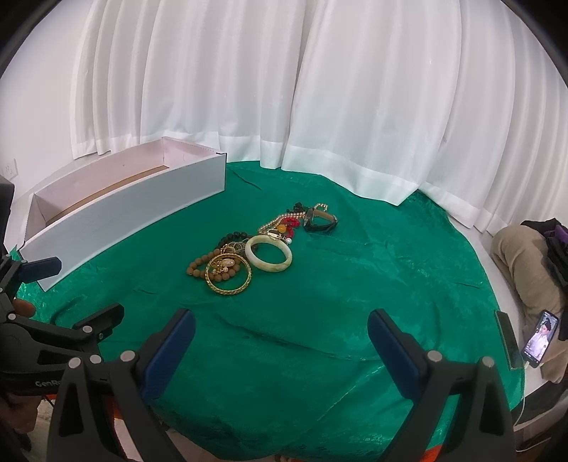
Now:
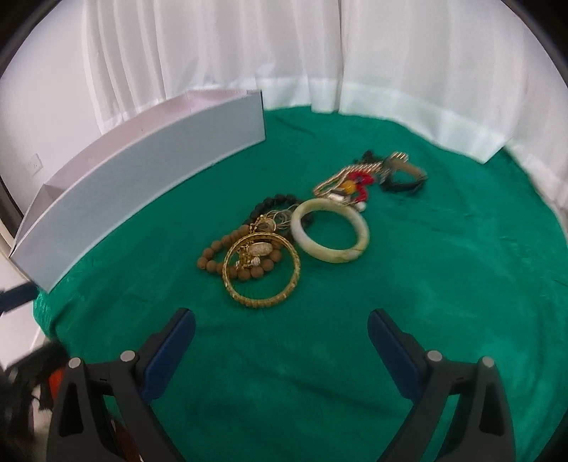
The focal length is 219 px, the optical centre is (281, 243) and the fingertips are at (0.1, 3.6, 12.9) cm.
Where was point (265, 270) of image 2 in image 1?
[230, 275]
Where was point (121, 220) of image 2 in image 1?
[117, 240]
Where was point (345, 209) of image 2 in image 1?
[278, 242]
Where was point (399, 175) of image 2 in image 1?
[318, 220]
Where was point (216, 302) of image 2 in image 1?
[201, 292]
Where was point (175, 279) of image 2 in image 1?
[172, 280]
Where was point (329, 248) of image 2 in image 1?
[268, 262]
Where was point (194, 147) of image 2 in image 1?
[177, 192]
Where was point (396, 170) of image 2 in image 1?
[315, 217]
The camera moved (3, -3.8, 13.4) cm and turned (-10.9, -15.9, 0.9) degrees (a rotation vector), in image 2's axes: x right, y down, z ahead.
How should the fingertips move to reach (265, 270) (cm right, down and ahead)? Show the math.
Match in image 1: (230, 275)
Lens distortion: small
Corrected for the turn = (230, 275) rotated by (10.9, 15.9, -0.9) degrees = (292, 233)
Disparity in y = 233 − 270 = -37 px
Pixels from centre = 233 − 243 = -10 px
Depth = (focal length × move down − pixels from centre × move ahead) / disparity = (219 × (-3.8) − (-10) × 13.4) / (-37) = (-832.2 − (-134)) / (-37) = -698.2 / (-37) = 18.9 cm
Right of the camera = (x − centre x) × depth / focal length = (265 − 281) × 18.9 / 219 = -1.4 cm
Down from the camera = (y − centre y) × depth / focal length = (270 − 243) × 18.9 / 219 = 2.3 cm
From the fingertips = (right, down, depth) − fingertips = (-1.4, 2.3, 18.9) − (0.1, 3.6, 12.9) = (-1.5, -1.3, 6.0) cm
Between the fingers? no
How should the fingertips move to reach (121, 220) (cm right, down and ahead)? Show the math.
Match in image 1: (117, 240)
Lens distortion: large, but it mostly cancels out here
Corrected for the turn = (117, 240) rotated by (10.9, 15.9, -0.9) degrees = (195, 203)
Disparity in x = 195 − 121 = 74 px
Pixels from centre = 195 − 281 = -86 px
Depth = (focal length × move right − pixels from centre × move ahead) / disparity = (219 × 3 − (-86) × 13.4) / 74 = (657 − (-1152.4)) / 74 = 1809.4 / 74 = 24.5 cm
Right of the camera ≈ -22.1 cm
Down from the camera ≈ -3.1 cm
From the fingertips = (right, down, depth) − fingertips = (-22.1, -3.1, 24.5) − (0.1, 3.6, 12.9) = (-22.2, -6.7, 11.6) cm
Between the fingers? no
